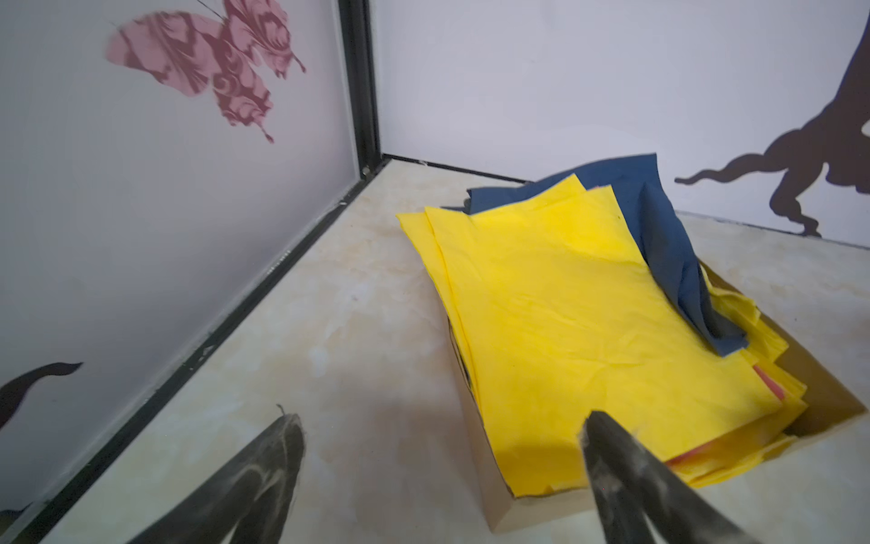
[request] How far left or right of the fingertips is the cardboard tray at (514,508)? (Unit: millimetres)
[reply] Right: 34 mm.
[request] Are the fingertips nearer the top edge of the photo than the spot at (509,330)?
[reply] No.
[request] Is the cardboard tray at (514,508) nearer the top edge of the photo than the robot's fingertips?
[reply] No.
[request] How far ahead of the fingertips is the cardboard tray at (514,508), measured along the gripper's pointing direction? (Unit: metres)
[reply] 0.013 m.
